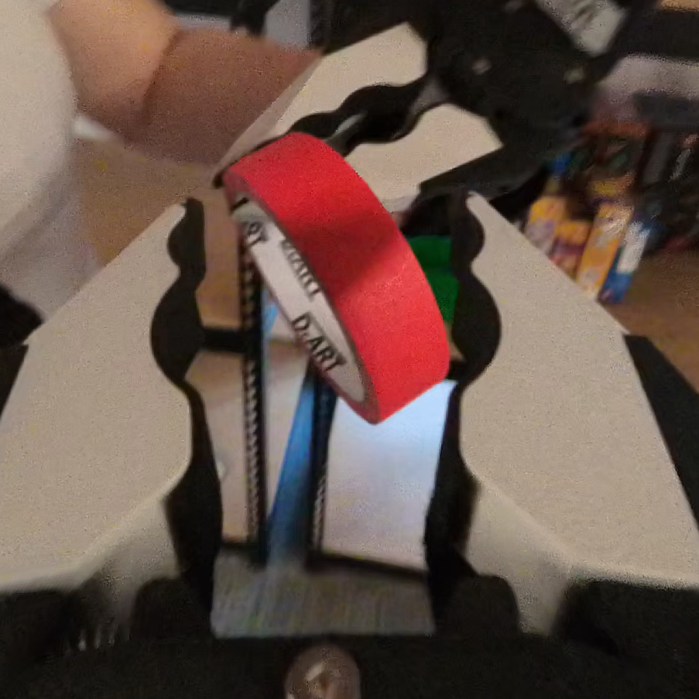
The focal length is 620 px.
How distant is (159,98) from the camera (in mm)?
379

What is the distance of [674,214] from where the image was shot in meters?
1.160

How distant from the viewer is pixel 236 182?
0.182 m

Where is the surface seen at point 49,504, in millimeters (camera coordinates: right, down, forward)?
(-33, 16, 72)

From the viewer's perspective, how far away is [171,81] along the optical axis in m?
0.374

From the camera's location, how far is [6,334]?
0.855 ft

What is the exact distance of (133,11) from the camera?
35.2 centimetres

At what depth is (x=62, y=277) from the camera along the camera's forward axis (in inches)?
11.72

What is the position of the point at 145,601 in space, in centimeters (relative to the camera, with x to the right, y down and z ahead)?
(-1.9, 2.3, 6.3)

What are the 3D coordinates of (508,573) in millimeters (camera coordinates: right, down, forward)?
(17, 23, 74)

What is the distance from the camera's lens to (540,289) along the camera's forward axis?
0.332ft

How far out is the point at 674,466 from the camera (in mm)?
77
